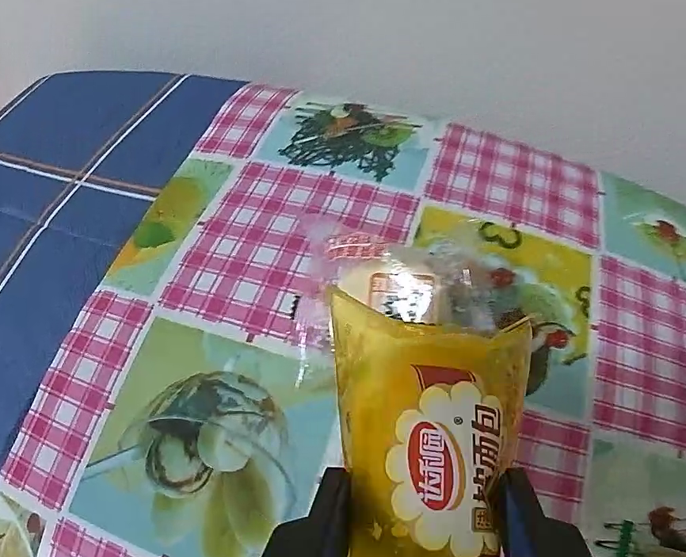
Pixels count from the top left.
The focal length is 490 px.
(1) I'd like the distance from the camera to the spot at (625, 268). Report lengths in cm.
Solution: Approx. 27.8 cm.
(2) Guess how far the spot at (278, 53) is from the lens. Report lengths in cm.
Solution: Approx. 37.1 cm.
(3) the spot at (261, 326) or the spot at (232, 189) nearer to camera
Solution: The spot at (261, 326).
